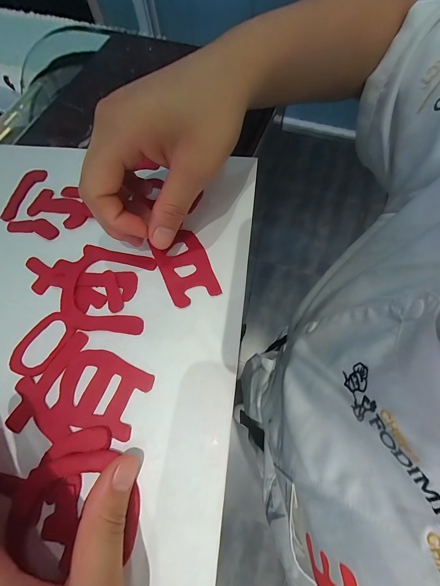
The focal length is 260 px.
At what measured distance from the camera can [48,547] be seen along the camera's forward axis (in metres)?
0.137

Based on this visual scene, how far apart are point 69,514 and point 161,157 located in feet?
0.665

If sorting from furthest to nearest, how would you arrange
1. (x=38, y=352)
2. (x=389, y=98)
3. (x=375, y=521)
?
(x=389, y=98) → (x=38, y=352) → (x=375, y=521)

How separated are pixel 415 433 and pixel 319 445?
8.1 centimetres

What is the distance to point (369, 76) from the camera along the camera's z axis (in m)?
0.244

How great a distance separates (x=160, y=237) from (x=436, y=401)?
17.2 centimetres

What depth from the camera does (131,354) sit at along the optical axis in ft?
0.562

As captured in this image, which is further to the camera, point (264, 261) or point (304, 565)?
point (264, 261)

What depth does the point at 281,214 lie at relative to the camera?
1616mm

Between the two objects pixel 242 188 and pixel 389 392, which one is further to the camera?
pixel 242 188

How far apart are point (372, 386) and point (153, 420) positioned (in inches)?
5.21

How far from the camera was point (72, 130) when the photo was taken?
9.89 inches

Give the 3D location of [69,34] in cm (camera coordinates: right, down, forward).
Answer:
(-19.3, -33.3, 34.0)

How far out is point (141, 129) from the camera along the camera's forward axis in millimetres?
135

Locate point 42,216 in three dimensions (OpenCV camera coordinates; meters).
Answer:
(-0.144, -0.062, 0.214)

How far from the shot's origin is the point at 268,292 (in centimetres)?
151.0

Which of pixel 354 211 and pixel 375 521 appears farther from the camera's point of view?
pixel 354 211

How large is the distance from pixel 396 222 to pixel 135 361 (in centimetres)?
23.1

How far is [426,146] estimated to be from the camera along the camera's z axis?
0.216 metres

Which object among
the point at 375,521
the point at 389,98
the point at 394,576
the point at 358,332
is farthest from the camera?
the point at 389,98

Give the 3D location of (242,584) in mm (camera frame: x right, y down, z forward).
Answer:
(88, 1119, 1014)

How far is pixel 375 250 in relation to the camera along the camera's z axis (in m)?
0.240

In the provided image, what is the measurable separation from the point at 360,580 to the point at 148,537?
10.7 cm
